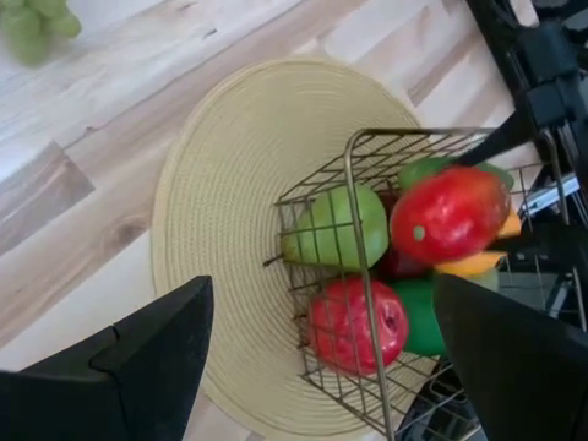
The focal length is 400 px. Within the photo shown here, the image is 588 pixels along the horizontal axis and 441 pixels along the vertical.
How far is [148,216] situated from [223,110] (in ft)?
0.359

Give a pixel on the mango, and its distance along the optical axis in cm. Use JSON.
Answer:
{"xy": [450, 212], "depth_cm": 23.7}

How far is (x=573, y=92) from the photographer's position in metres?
0.234

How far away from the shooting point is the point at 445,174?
25.4 cm

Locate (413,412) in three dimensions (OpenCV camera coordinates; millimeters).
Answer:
(128, 205, 422)

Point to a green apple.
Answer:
[336, 229]

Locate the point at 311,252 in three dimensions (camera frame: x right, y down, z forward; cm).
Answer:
(1.4, 2.7, 32.5)

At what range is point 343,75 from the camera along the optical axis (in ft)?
1.368

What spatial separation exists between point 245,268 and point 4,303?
16.6 centimetres

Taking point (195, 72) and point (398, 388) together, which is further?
point (398, 388)

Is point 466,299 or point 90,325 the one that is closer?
point 466,299

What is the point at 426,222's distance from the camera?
0.243 meters

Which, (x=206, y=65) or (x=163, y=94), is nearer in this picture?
(x=163, y=94)

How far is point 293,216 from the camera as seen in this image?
0.362m

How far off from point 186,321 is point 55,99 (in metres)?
0.249

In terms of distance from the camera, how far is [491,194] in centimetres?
24.2

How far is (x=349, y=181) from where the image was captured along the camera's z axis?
0.248m

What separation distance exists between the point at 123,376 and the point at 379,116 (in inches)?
16.63

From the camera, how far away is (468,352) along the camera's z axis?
90 millimetres
